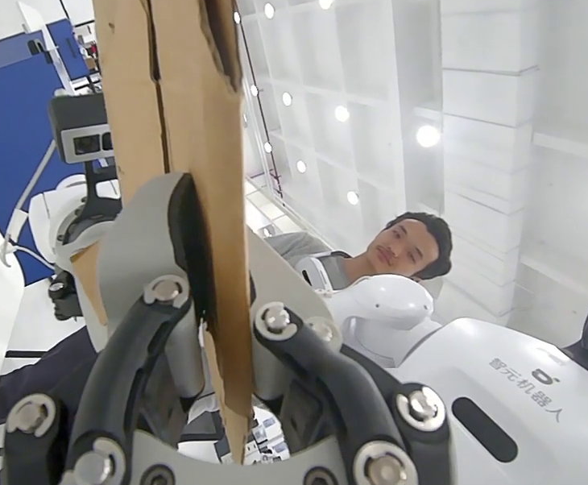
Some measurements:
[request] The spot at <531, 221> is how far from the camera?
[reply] approx. 644.4 centimetres
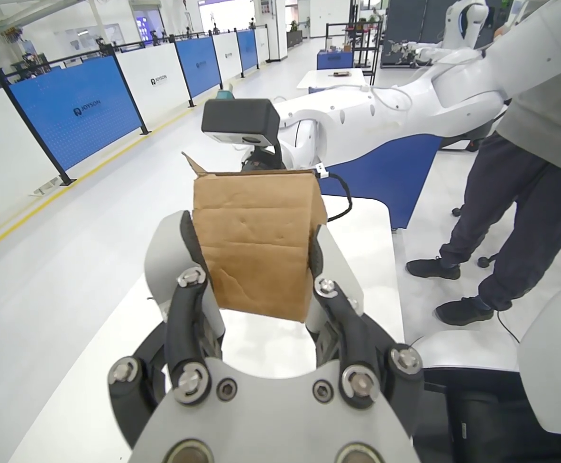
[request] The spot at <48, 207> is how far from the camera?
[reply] approx. 202.2 centimetres
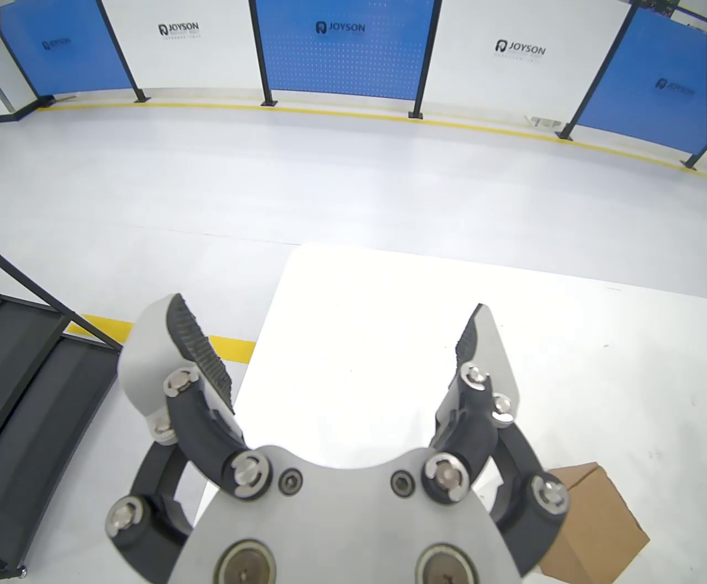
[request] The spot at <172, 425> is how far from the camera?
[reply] approx. 6.4 centimetres
